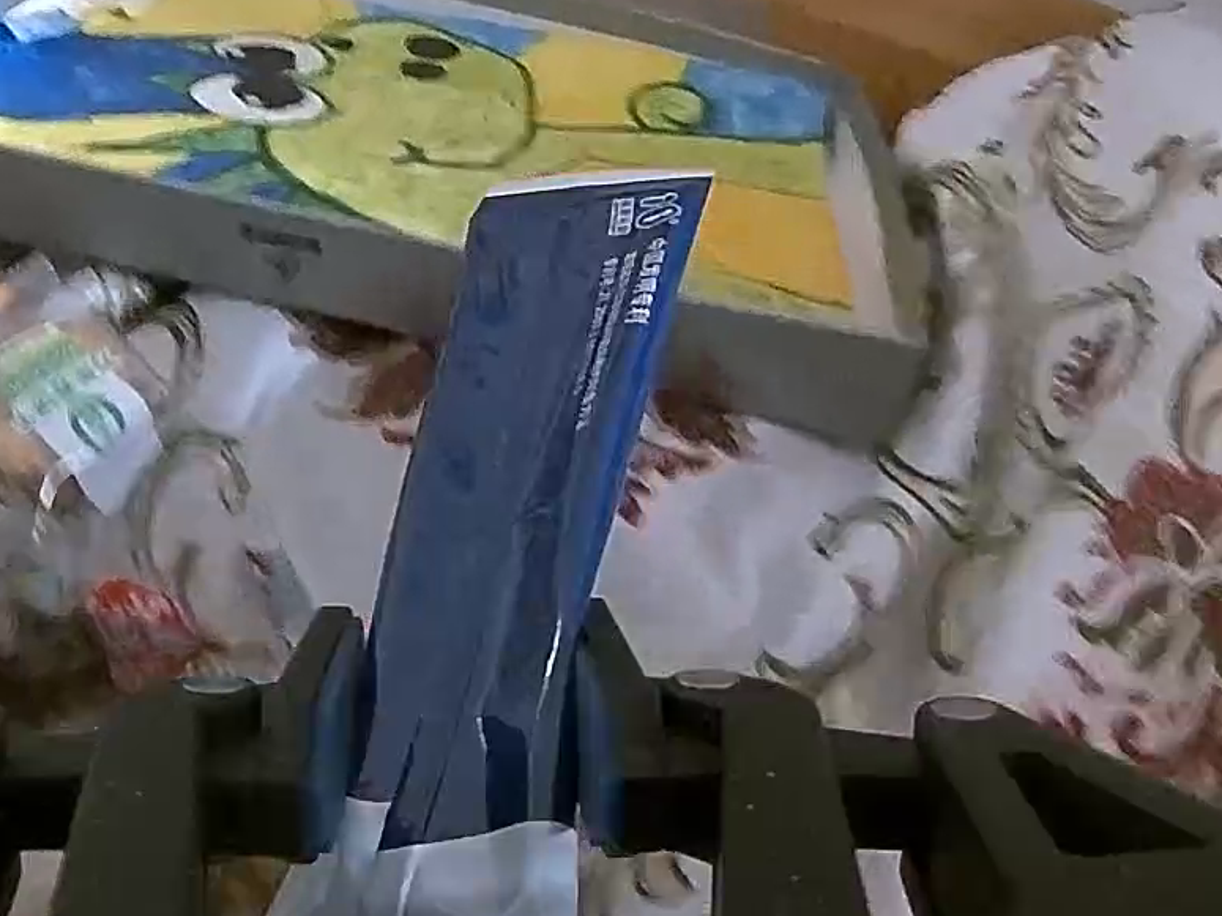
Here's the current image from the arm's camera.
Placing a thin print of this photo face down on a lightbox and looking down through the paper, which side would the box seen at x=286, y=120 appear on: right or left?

Right

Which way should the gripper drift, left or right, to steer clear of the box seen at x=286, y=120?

Right

